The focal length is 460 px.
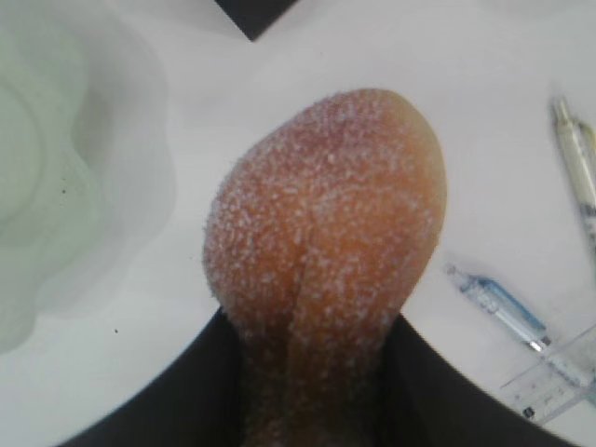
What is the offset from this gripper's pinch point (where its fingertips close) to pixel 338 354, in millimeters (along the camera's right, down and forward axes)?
(5, -5, -35)

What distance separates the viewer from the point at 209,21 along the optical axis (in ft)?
0.794

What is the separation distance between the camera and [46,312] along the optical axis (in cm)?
27.4

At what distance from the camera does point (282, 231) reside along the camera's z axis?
85 millimetres

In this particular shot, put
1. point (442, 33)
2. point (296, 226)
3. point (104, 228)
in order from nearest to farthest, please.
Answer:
point (296, 226), point (442, 33), point (104, 228)

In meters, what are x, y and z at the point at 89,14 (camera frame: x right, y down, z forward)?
(-0.111, -0.102, 0.245)

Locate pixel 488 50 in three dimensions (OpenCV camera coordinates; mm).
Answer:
(95, -79, 231)

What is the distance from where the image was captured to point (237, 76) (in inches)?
9.65

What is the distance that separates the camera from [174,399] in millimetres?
73

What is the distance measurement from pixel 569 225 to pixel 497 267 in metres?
0.042

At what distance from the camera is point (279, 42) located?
240mm

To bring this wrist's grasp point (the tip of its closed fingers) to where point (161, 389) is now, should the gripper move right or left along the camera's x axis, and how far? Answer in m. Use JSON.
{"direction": "left", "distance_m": 0.025}

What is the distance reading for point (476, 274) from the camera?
0.247m

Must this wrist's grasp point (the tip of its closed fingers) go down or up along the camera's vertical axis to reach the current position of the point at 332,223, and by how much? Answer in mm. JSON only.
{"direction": "up", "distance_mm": 29}

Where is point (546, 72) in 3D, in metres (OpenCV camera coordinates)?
(0.123, -0.068, 0.231)

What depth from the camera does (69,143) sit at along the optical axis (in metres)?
0.258

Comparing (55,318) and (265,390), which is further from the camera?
(55,318)

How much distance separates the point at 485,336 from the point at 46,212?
25.7 centimetres

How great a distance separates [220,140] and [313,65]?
64 mm

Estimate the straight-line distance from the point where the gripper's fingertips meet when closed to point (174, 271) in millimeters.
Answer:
162

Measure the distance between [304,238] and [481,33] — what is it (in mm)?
195

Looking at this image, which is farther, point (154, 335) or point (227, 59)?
point (154, 335)

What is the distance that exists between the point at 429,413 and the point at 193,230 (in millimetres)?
208

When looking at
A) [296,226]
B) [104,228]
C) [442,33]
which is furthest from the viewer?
[104,228]

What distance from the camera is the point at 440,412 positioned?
69mm

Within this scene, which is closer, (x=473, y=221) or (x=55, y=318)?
(x=473, y=221)

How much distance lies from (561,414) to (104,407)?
264mm
